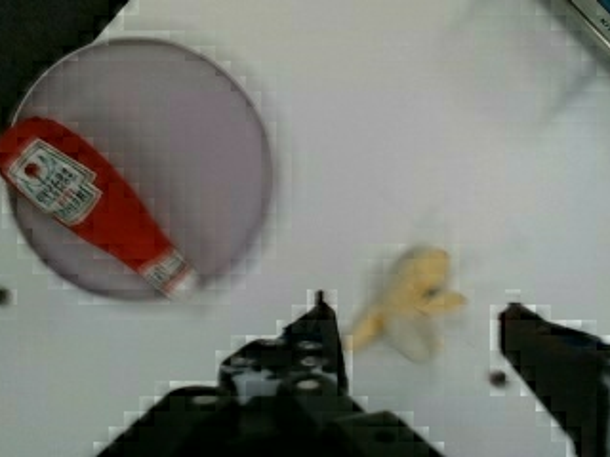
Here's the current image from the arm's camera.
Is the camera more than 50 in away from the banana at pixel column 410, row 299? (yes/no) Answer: No.
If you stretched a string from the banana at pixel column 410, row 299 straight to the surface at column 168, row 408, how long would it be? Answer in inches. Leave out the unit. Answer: 18.5
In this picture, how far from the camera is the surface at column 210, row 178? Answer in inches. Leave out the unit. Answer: 20.5
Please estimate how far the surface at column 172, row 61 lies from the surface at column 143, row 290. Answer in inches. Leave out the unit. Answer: 8.1
